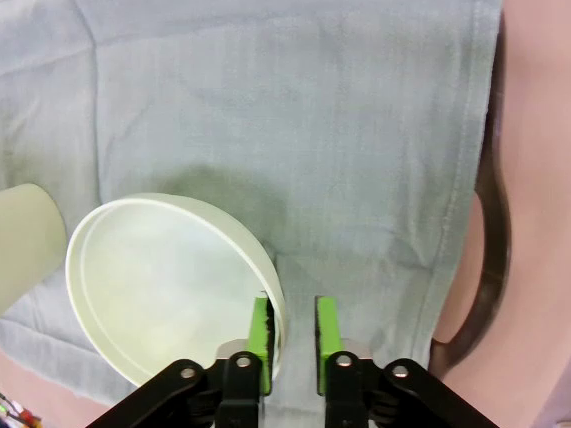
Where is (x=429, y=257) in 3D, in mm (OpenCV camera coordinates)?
(70, 21, 168)

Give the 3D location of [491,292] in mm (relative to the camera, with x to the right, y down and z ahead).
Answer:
(91, 34, 141)

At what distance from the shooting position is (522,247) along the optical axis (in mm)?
167

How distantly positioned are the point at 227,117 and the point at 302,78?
40mm

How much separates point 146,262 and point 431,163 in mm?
145

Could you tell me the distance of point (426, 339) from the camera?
0.584 feet

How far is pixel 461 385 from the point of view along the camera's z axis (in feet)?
0.665

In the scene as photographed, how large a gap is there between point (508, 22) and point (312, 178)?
0.126m

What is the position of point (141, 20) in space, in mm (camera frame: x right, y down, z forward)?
(-71, -97, 154)

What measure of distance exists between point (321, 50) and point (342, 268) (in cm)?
10.6

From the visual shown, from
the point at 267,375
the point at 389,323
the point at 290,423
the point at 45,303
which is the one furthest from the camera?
the point at 45,303

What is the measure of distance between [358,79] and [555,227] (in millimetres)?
132

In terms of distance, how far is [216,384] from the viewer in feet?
0.315

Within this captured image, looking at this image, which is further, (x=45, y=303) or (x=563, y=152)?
(x=45, y=303)

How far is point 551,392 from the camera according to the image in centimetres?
19.2

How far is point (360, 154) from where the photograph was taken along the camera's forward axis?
0.162 meters

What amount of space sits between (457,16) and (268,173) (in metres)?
0.113

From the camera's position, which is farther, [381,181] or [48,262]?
[48,262]

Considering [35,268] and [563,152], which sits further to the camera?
[35,268]

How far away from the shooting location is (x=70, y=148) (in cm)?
19.3

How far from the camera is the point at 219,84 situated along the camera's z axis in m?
0.163

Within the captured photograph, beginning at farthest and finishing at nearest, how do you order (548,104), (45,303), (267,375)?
(45,303) > (548,104) > (267,375)

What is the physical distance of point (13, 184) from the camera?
21.4 cm
